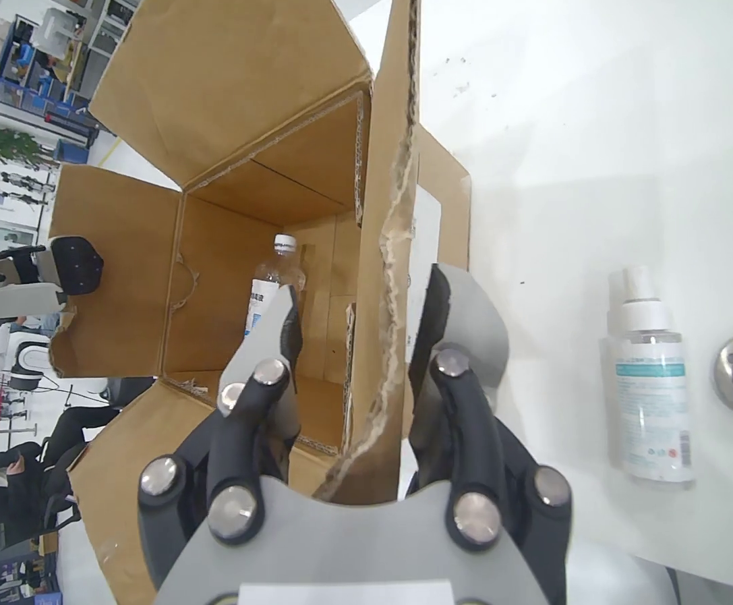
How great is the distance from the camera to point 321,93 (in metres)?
0.216

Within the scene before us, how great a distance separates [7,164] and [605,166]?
7.169 meters

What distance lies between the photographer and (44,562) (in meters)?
3.522

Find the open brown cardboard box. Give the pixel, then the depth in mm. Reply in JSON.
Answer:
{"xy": [226, 50], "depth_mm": 207}

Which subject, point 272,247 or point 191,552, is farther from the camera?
point 272,247

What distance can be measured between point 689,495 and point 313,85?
374 millimetres

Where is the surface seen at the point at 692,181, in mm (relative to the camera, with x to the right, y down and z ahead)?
(231, -86, 212)

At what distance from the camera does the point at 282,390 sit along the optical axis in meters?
0.083

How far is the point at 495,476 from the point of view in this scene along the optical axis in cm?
6.5

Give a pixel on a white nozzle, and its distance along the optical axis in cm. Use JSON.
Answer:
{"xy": [645, 315], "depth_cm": 20.3}

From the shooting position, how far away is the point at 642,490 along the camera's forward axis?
0.215 metres

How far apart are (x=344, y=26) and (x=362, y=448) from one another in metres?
0.216

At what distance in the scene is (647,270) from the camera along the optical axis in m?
0.215

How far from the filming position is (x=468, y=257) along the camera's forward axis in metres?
0.315

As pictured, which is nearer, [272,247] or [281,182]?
[281,182]

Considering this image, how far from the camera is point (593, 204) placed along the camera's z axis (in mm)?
252

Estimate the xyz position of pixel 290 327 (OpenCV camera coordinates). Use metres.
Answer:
(-0.026, 0.008, 0.105)

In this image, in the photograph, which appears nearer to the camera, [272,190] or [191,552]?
[191,552]

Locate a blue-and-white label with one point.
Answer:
(265, 290)

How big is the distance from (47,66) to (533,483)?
6.327m
